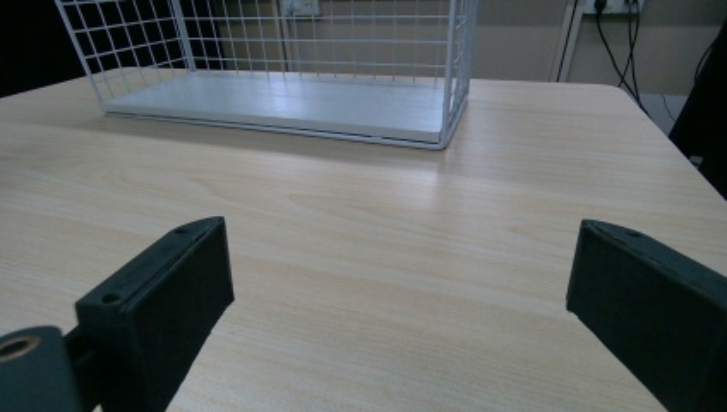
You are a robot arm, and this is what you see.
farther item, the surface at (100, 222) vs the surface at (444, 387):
surface at (100, 222)
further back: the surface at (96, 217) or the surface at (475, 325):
surface at (96, 217)
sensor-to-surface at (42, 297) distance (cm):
19
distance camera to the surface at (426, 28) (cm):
151
